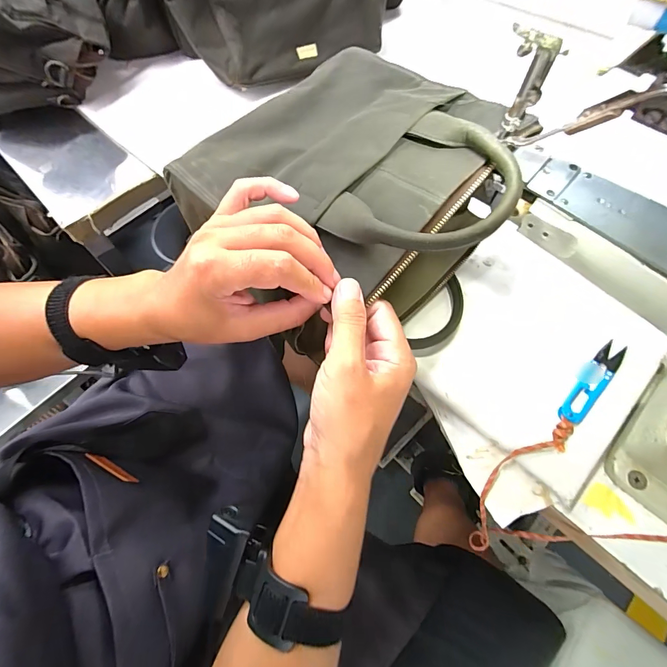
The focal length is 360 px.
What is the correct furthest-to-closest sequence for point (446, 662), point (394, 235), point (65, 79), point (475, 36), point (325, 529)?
1. point (475, 36)
2. point (65, 79)
3. point (446, 662)
4. point (394, 235)
5. point (325, 529)

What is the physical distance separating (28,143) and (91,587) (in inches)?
23.59

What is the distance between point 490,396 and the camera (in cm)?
33.9

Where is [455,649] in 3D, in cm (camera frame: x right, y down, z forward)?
(12.5, 32.6, 37.6)

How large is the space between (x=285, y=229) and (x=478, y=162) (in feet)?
0.504

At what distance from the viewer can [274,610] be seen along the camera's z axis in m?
0.219

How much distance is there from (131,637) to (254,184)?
344 millimetres

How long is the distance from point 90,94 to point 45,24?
0.103 metres

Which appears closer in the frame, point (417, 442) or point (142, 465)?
point (142, 465)

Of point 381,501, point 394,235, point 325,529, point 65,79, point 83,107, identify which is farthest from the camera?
point 381,501

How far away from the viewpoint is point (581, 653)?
0.436 metres

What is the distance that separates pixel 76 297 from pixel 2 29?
1.303 ft

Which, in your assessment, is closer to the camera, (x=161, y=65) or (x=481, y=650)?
(x=481, y=650)

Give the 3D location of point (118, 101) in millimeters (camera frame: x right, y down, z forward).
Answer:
(-313, -338, 529)

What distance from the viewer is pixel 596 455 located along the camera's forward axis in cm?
31.1

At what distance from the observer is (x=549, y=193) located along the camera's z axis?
261 mm

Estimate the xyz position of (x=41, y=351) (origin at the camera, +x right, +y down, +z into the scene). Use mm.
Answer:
(-236, 14, 292)

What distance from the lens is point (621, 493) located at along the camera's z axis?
0.322 meters

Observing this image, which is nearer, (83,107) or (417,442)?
(83,107)

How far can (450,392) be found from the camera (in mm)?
341

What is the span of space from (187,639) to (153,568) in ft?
0.211

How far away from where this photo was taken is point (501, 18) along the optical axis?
668 mm

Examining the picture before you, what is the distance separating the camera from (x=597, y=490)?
32.1 cm
